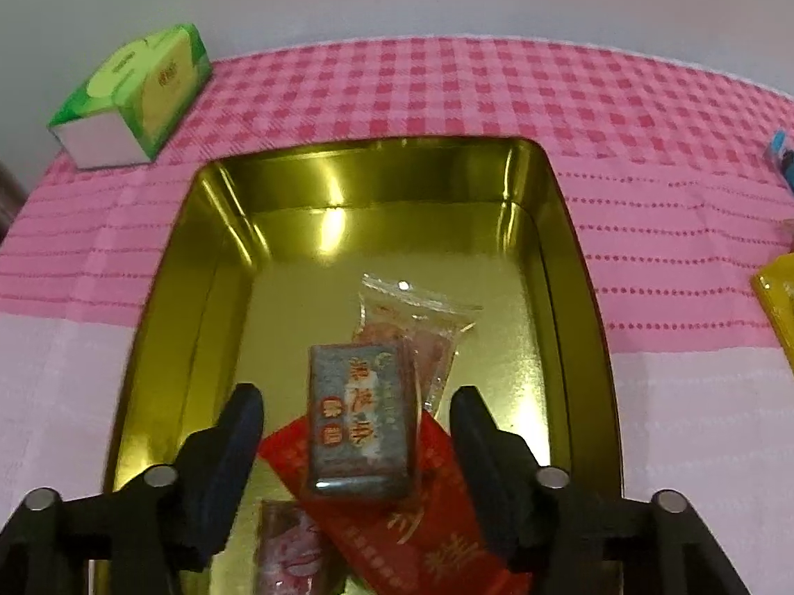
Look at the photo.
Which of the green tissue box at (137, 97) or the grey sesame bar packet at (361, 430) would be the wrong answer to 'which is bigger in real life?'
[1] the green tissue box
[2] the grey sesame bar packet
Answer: 2
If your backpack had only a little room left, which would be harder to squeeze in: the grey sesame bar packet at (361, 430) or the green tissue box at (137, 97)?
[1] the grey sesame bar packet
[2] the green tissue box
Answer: 2
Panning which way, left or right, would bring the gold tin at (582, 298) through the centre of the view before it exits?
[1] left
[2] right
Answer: 2
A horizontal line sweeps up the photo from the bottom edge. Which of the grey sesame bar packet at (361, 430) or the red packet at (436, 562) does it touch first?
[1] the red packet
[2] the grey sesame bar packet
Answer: 1
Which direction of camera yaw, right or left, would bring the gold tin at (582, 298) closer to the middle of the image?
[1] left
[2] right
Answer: 2
